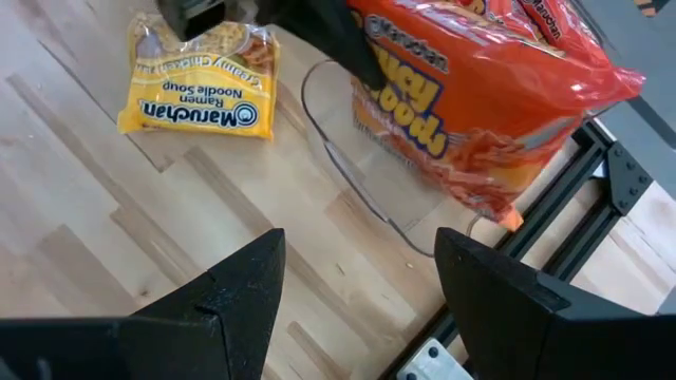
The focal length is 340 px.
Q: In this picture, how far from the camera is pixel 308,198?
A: 13.2 inches
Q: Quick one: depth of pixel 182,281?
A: 12.1 inches
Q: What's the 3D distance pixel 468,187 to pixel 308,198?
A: 7.0 inches
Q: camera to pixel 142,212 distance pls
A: 12.2 inches
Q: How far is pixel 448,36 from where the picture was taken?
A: 5.6 inches
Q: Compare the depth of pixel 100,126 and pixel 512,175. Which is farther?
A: Pixel 100,126
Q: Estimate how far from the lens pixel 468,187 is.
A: 7.4 inches
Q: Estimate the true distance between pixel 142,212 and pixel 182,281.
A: 2.8 inches
